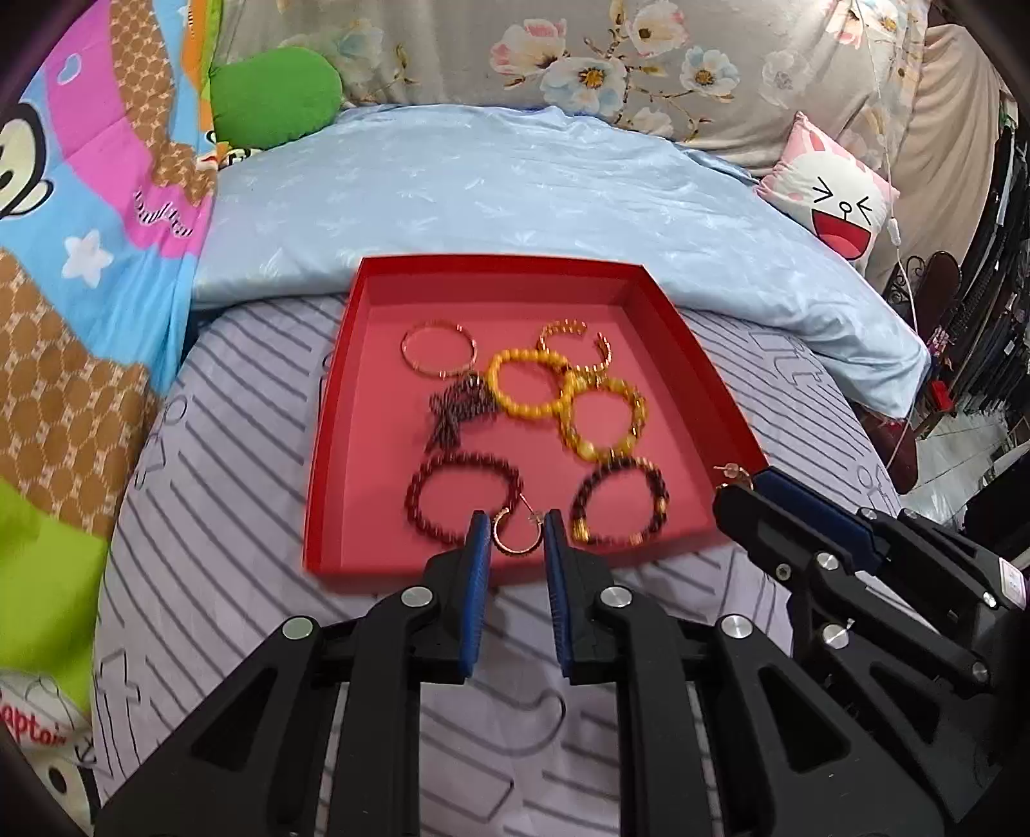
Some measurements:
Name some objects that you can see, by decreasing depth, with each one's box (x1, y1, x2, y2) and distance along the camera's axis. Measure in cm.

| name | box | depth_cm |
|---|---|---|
| light blue blanket | [194, 105, 929, 417] | 33.7 |
| thin gold bangle | [537, 319, 612, 375] | 31.8 |
| yellow beaded bracelet | [485, 349, 569, 420] | 28.0 |
| yellow beaded bracelet | [557, 371, 647, 463] | 26.4 |
| red tray | [304, 256, 766, 592] | 23.9 |
| dark red beaded bracelet | [405, 451, 523, 545] | 22.9 |
| dark red beaded bracelet | [570, 456, 670, 547] | 20.7 |

